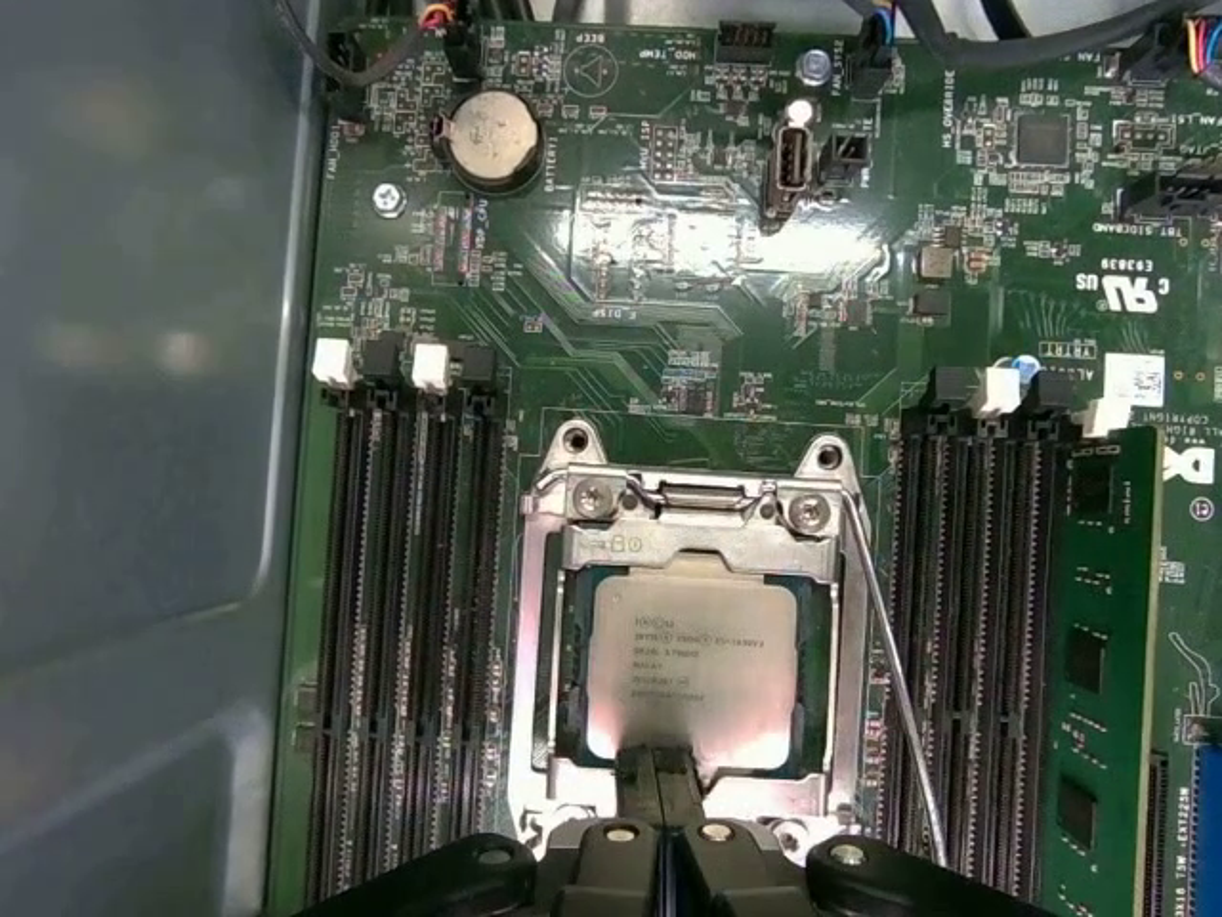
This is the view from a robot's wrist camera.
Jaw opening for the cpu at (690,663)? I need it in cm. Round it. Spell it out.
four centimetres

Which is nearest the camera out of the green motherboard at (631,268) and the green module at (1100,667)?
the green module

